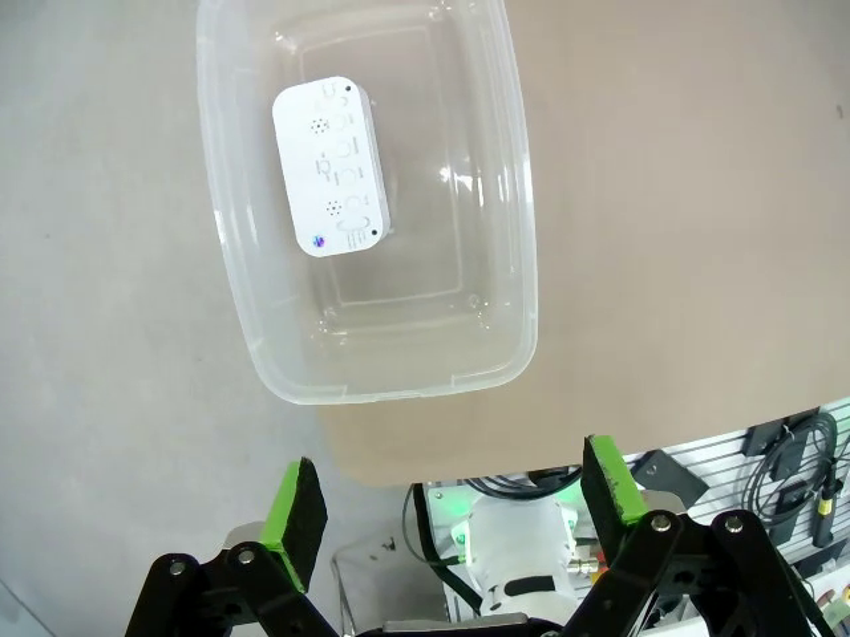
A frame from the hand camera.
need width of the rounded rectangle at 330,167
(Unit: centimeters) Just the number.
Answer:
7.5
